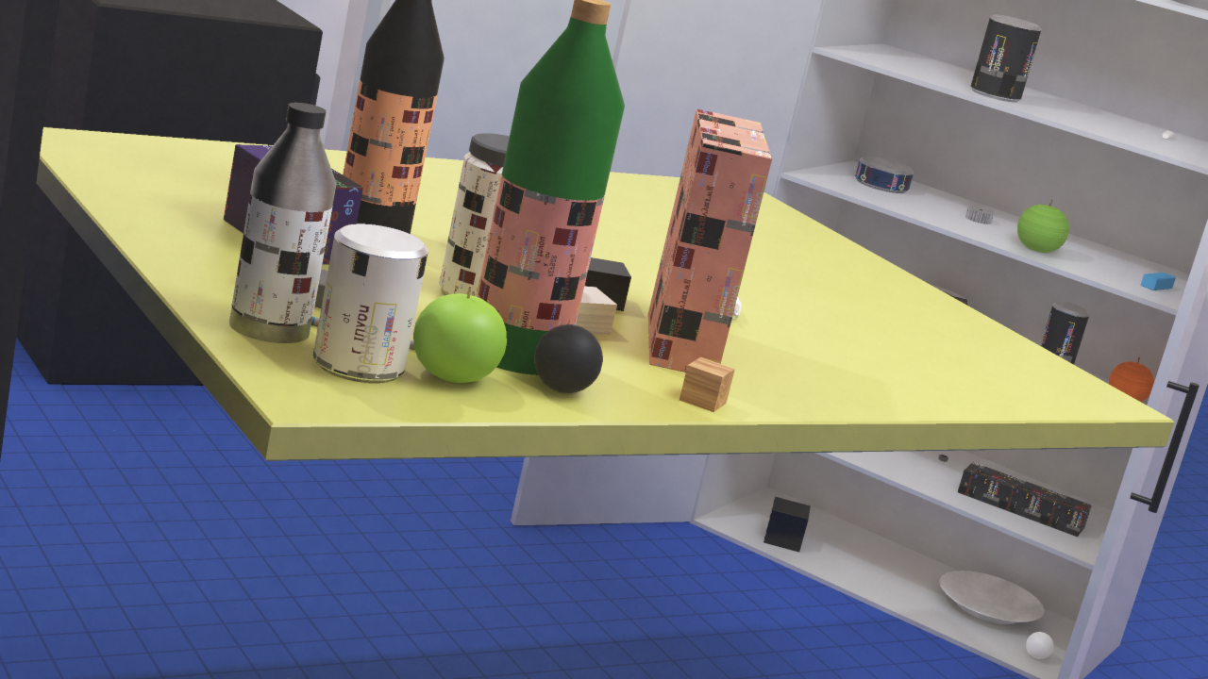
In camera coordinates, the can at (370, 303) has a depth of 4.8ft.
In camera coordinates, the box at (708, 240) has a depth of 5.4ft.
In camera coordinates, the bottle at (553, 186) has a depth of 5.1ft.
In camera coordinates, the surface at (925, 218) has a depth of 9.1ft.
